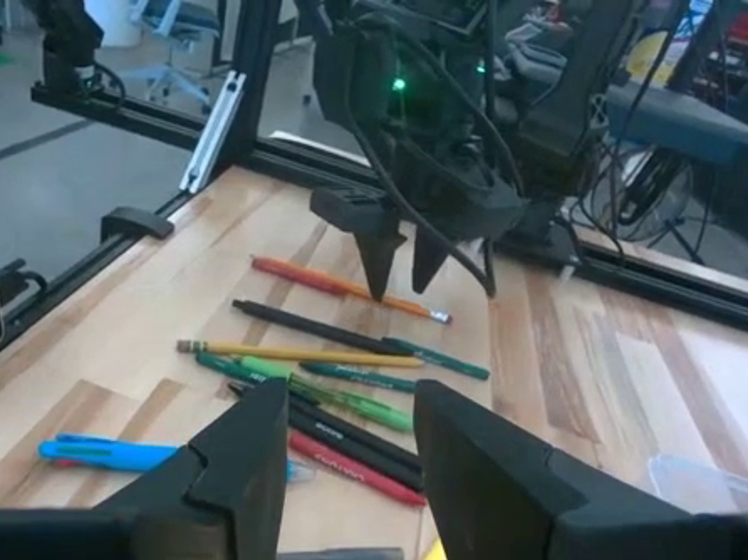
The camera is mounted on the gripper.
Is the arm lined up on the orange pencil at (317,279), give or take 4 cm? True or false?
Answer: false
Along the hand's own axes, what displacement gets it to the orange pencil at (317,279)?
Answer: right 0.3 cm, down 9.5 cm and forward 36.9 cm
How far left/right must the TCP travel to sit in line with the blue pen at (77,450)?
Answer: left 12.8 cm
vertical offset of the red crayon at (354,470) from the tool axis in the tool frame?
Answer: down 15.0 cm
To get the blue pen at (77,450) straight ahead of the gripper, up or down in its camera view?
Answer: down
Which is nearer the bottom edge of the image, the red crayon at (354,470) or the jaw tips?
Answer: the red crayon at (354,470)
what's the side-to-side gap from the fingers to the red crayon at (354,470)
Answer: right 2.0 cm
